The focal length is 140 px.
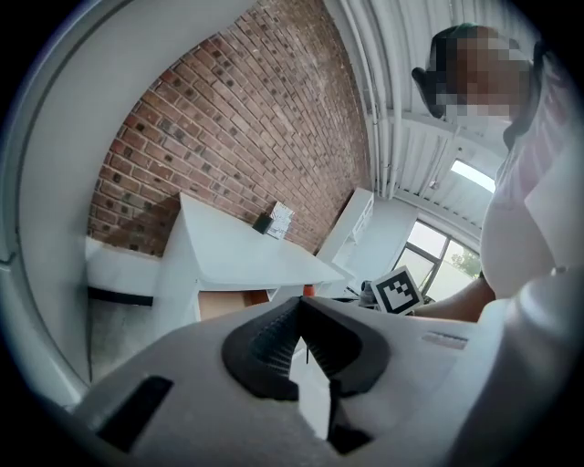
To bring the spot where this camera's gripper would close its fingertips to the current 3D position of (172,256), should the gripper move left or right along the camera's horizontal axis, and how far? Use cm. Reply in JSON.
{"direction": "left", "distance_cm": 49.8}

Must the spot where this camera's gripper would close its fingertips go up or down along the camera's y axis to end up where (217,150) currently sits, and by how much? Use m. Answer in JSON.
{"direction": "up", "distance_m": 0.462}

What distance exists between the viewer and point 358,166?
1.847 meters

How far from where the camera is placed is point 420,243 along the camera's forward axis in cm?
253.7

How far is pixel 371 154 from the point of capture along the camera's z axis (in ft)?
6.455

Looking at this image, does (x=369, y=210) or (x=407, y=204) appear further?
(x=407, y=204)

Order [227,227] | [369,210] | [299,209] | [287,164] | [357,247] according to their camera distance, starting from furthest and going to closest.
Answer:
[357,247]
[369,210]
[299,209]
[287,164]
[227,227]

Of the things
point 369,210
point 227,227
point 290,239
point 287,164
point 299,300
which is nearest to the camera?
point 299,300

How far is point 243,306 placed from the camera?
1.604 feet

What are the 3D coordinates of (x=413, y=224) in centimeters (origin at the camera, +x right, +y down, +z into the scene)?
(255.5, -9.5, 250.4)

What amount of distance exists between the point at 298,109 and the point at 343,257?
2327mm

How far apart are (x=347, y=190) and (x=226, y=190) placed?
167.2 cm

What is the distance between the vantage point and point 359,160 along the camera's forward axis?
1778 mm

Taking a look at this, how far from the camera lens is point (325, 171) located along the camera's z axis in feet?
4.383

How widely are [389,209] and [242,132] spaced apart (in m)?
3.269

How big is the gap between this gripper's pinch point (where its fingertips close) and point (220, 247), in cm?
34.2

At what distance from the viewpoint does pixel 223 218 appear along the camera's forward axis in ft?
2.135

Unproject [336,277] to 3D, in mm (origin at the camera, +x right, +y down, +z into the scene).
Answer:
(298, 377, 1011)

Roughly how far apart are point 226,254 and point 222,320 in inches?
12.97

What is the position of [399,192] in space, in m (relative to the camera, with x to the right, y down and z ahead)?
(2.340, -0.839, 2.703)

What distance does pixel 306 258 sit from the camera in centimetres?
102.5

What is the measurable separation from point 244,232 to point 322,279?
0.490 m

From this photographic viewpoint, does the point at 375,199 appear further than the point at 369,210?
Yes

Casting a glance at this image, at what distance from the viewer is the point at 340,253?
250.4 centimetres

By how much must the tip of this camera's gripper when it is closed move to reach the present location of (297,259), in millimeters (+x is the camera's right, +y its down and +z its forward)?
(-12, 133, 717)

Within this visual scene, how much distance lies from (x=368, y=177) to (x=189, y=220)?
2779 mm

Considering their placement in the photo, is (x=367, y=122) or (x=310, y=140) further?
(x=367, y=122)
